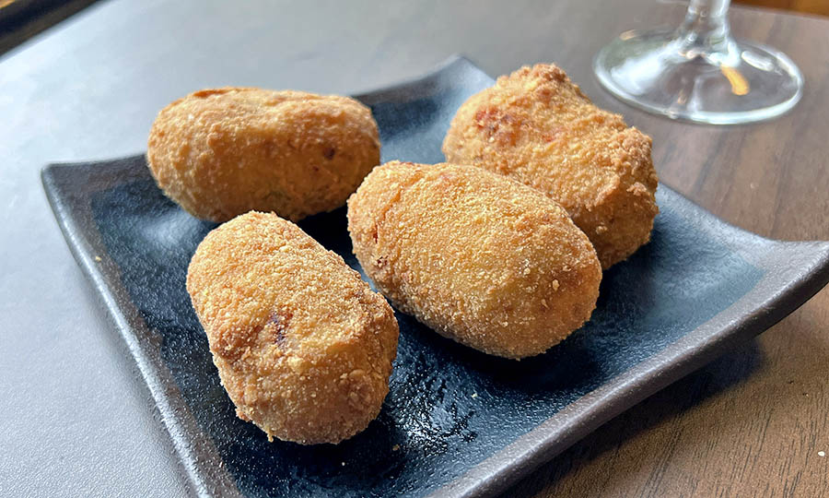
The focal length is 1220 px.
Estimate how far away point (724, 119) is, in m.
0.38
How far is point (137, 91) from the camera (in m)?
0.42
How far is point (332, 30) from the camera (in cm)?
46.1
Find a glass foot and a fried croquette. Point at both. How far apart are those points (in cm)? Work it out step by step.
Glass foot: pixel (698, 77), depth: about 40.1 cm
Fried croquette: pixel (473, 255), depth: about 27.8 cm
Difference in the image plane: about 9.9 cm
Depth difference = 40.1 - 27.8 = 12.3 cm
Total distance = sqrt(difference in the image plane^2 + depth difference^2) = sqrt(9.9^2 + 12.3^2) = 15.8 cm
